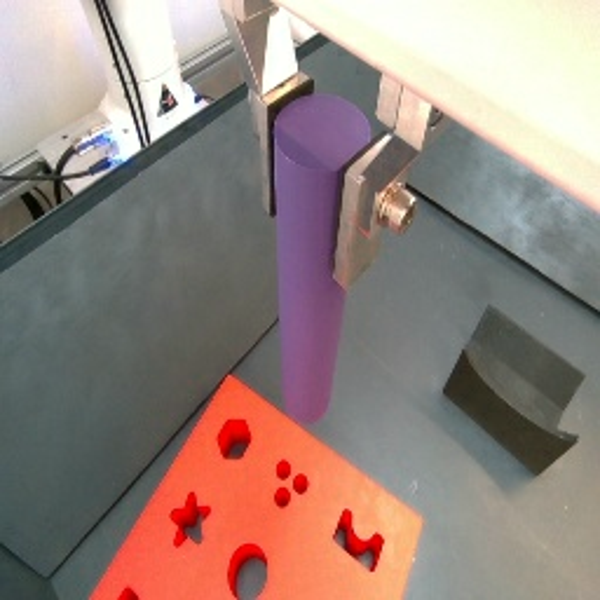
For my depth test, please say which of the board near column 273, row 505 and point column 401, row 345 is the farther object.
Probably point column 401, row 345.
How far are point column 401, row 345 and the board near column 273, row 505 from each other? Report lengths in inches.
Roughly 9.4 in in a straight line.
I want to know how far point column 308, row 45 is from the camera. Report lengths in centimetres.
54.4 cm.
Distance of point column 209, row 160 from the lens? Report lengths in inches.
17.7 in or so.
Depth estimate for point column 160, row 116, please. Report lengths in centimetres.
Estimated at 56.4 cm.
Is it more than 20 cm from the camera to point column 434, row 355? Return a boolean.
true
